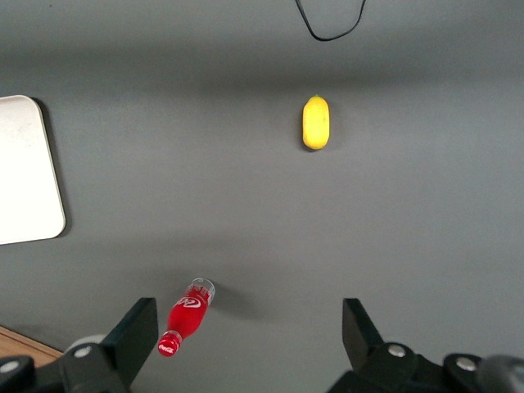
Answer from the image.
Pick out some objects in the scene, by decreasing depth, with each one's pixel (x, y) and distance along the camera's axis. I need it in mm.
- yellow plastic object: [316, 120], 506 mm
- red coca-cola bottle: [184, 318], 484 mm

